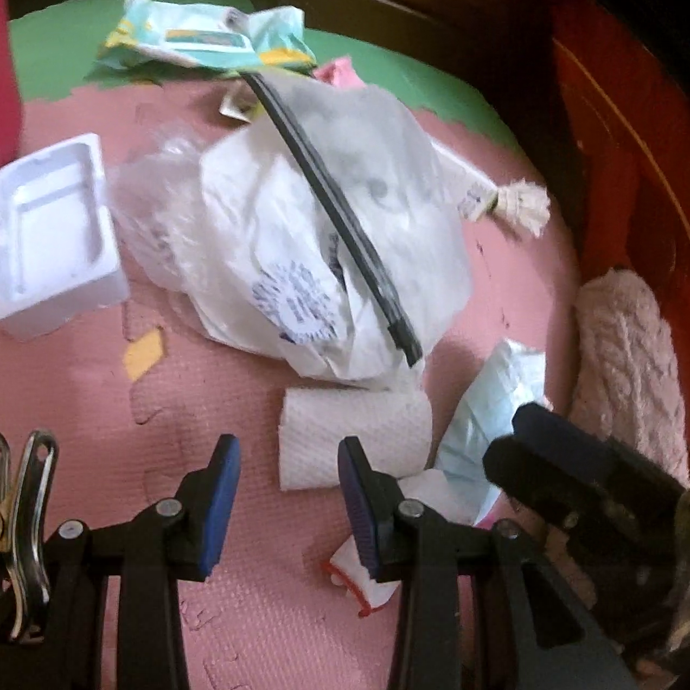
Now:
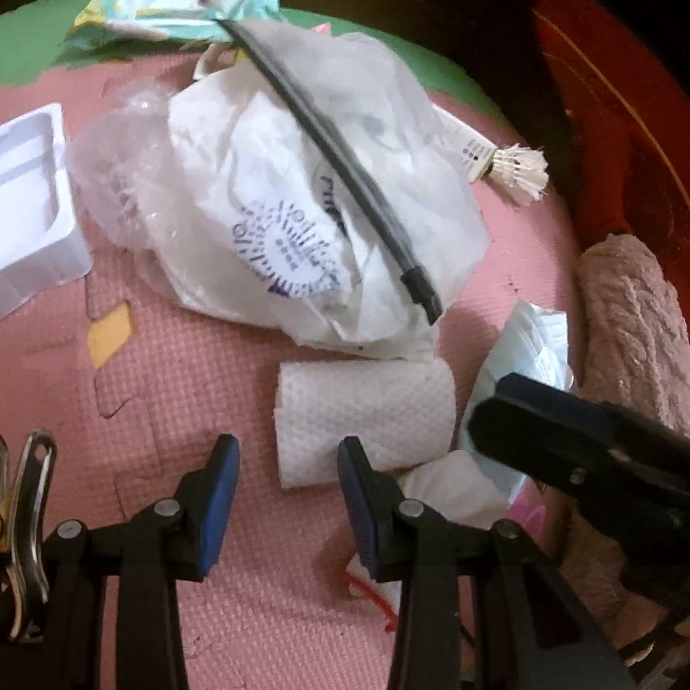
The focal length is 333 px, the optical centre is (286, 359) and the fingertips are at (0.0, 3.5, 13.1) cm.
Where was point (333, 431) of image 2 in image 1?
[325, 447]
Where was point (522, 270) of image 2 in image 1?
[516, 305]
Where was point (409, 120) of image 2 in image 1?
[411, 179]
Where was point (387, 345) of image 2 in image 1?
[373, 381]
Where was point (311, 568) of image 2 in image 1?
[301, 558]
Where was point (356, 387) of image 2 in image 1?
[347, 411]
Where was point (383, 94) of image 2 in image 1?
[389, 155]
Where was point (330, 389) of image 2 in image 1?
[324, 412]
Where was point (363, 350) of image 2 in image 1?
[354, 382]
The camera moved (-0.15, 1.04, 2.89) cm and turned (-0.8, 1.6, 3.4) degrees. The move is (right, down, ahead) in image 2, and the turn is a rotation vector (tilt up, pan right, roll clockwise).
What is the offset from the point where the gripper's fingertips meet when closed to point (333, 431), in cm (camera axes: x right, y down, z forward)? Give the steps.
Same point in image 1: (325, 447)
Lens distortion: small
With the camera's turn undone = (325, 447) rotated by (0.8, -1.6, -3.4) degrees = (320, 440)
Disparity in x = 320 - 333 = -13 px
Pixels from centre = 320 - 286 = 34 px
Depth = (focal length * move right - pixels from centre * move ahead) / disparity = (333 * (-0.15) - 34 * 2.89) / (-13) = (-49.95 - 98.26) / (-13) = -148.21 / (-13) = 11.4 cm
Right of the camera = (x - centre x) * depth / focal length = (333 - 286) * 11.4 / 333 = 1.6 cm
Down from the camera = (y - centre y) * depth / focal length = (431 - 359) * 11.4 / 333 = 2.5 cm
From the fingertips = (right, down, depth) - fingertips = (1.6, 2.5, 11.4) - (0.0, 3.5, 13.1) = (1.6, -1.0, -1.7) cm
Between the fingers? maybe
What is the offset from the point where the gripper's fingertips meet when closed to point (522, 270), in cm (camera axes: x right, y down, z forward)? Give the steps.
Same point in image 1: (516, 305)
Lens distortion: too large to triangulate
Estimated depth ≈ 21.8 cm
Right of the camera ≈ 19.7 cm
Down from the camera ≈ -7.4 cm
From the fingertips = (right, down, depth) - fingertips = (19.7, -7.4, 21.8) - (0.0, 3.5, 13.1) = (19.7, -10.9, 8.7) cm
Between the fingers? no
